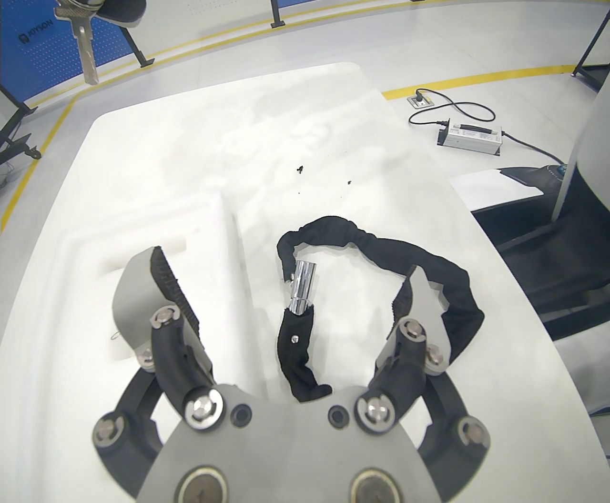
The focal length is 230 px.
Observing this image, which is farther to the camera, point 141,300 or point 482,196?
point 482,196

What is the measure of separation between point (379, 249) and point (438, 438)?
187 mm

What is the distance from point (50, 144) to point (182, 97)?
2297 mm

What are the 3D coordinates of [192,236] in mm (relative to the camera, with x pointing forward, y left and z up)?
(249, 109, 21)

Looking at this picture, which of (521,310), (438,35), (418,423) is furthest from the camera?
(438,35)

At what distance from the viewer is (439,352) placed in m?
0.084

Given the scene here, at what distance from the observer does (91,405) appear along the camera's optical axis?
0.179m

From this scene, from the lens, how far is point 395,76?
4.805ft

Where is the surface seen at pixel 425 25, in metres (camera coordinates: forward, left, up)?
(1.783, -1.152, 1.976)

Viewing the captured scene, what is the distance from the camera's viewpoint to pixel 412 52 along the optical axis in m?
1.597

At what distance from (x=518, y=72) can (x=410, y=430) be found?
7.531 feet

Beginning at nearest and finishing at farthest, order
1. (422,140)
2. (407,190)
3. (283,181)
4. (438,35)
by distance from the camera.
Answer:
(407,190)
(283,181)
(422,140)
(438,35)

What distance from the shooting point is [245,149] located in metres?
0.368

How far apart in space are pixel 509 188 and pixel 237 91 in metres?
0.692

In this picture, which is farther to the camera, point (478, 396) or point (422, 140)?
point (422, 140)

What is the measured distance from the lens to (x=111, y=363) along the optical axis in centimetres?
19.6

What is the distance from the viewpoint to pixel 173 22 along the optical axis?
6.626ft

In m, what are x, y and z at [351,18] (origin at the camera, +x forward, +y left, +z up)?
(2.027, -0.571, 2.271)

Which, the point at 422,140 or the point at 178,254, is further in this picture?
the point at 422,140

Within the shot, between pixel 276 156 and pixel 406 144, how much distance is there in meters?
0.198

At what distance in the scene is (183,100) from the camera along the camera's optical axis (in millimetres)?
464

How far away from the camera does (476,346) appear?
0.197m

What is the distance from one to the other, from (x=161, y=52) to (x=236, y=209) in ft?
10.021
